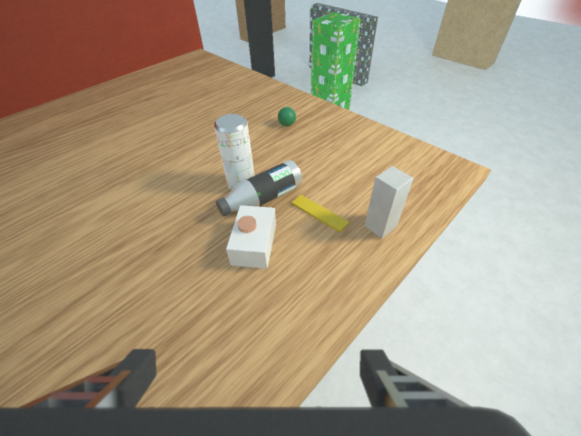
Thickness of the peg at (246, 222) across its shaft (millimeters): 28
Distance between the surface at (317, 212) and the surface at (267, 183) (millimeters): 98
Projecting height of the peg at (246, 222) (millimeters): 8
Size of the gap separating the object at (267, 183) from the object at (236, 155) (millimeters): 7
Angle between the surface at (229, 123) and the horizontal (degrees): 0
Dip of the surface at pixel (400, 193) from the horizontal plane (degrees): 89
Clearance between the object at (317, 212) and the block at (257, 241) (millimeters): 53
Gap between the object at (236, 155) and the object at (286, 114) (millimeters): 174
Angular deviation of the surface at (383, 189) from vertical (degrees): 0
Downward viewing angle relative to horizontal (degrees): 48
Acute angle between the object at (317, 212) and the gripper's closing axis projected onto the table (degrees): 41
